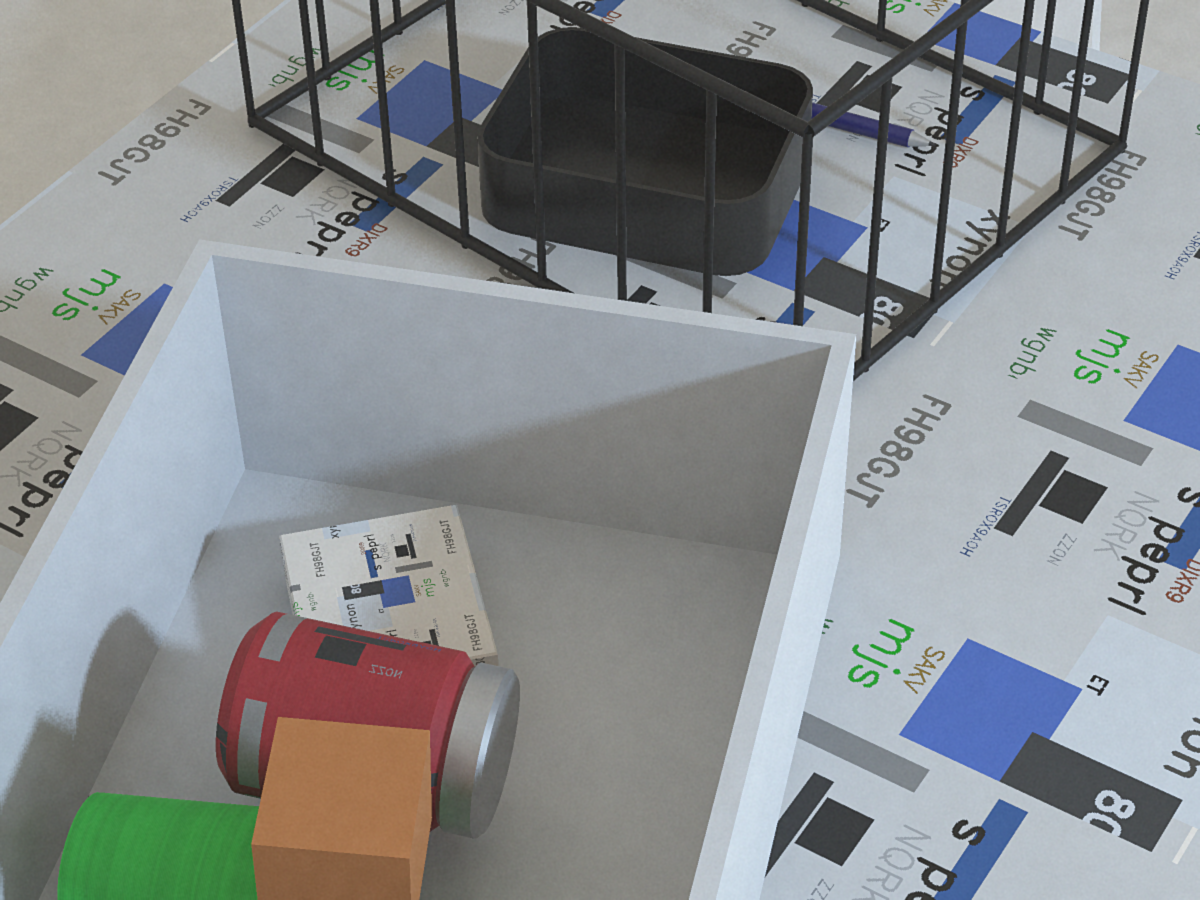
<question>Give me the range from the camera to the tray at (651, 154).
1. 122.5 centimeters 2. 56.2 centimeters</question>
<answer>1</answer>
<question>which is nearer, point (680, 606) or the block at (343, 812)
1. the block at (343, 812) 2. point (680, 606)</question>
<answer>1</answer>
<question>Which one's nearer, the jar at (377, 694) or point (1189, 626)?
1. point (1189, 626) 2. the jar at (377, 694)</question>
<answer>2</answer>
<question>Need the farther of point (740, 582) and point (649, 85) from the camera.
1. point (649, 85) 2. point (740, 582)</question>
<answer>1</answer>
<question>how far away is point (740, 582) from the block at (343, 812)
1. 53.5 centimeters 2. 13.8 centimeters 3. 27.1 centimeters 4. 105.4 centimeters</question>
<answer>3</answer>
